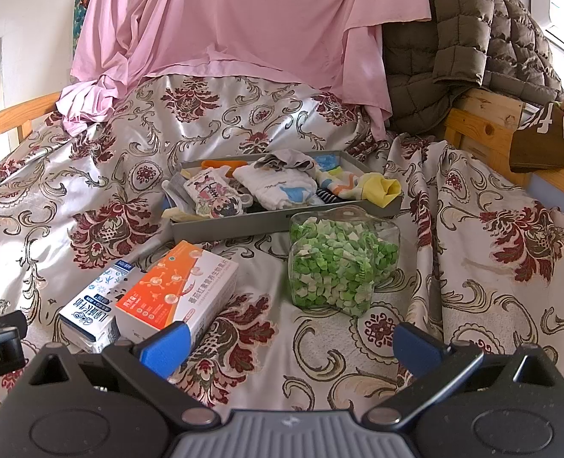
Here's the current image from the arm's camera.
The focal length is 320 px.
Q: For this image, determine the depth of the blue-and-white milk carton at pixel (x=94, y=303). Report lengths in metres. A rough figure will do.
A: Measured from the camera, the blue-and-white milk carton at pixel (x=94, y=303) is 0.27 m away.
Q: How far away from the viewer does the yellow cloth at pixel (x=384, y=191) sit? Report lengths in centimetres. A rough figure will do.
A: From where the picture was taken, the yellow cloth at pixel (x=384, y=191) is about 46 cm away.
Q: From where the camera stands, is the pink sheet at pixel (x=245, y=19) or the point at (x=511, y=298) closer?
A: For the pink sheet at pixel (x=245, y=19) versus the point at (x=511, y=298), closer to the camera is the point at (x=511, y=298).
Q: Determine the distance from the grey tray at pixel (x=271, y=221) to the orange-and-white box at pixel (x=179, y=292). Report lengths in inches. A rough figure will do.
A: The distance from the grey tray at pixel (x=271, y=221) to the orange-and-white box at pixel (x=179, y=292) is 7 in.
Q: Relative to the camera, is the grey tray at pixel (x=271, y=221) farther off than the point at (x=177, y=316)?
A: Yep.
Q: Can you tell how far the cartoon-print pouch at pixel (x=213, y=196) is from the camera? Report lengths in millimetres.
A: The cartoon-print pouch at pixel (x=213, y=196) has a depth from the camera of 443 mm.
